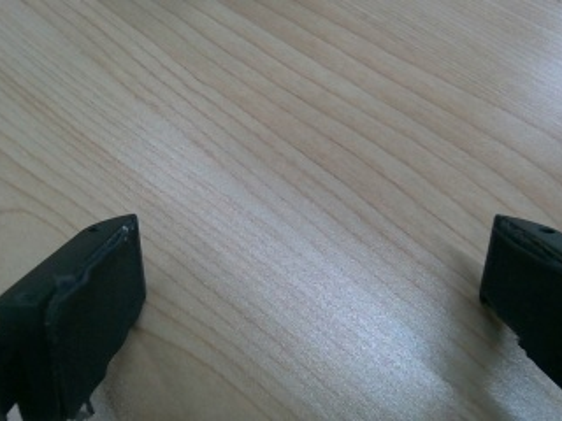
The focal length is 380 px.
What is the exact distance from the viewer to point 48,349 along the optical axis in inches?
2.17

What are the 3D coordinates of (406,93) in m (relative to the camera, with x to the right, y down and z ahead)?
(0.043, -0.040, 0.132)

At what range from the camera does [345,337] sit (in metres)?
0.095

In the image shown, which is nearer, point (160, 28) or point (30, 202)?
point (30, 202)

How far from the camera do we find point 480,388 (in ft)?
0.294

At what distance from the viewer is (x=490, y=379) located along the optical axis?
3.56 inches

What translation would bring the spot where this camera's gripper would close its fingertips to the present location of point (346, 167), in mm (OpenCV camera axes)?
(12, -20, 5)

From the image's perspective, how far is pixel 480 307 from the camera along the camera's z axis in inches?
3.87

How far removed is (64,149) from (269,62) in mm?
76

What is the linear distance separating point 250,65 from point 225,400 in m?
0.109

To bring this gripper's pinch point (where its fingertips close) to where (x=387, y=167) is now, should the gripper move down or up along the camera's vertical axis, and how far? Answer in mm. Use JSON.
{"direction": "up", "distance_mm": 20}

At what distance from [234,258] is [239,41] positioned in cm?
8.7

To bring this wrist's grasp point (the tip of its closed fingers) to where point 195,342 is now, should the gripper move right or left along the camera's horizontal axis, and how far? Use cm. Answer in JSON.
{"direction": "left", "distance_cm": 2.9}

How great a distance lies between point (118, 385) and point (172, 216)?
4.5 centimetres

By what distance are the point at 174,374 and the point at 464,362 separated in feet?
0.229

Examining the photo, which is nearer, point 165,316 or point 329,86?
point 165,316

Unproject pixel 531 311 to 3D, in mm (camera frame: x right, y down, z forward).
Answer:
(48, 19, 73)

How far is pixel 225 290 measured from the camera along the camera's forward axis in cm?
10.0

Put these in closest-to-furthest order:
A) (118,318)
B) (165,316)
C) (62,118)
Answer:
(118,318) → (165,316) → (62,118)

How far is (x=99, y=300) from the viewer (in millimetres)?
68

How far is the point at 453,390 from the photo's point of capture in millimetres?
89

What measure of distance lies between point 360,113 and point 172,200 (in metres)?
0.068

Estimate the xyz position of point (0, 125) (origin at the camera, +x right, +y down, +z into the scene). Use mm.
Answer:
(-93, -28, 126)

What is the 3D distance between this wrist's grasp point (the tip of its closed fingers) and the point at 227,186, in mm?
28

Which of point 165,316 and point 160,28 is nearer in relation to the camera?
point 165,316

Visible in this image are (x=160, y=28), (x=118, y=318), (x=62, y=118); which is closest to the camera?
(x=118, y=318)

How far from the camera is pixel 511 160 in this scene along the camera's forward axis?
119 millimetres
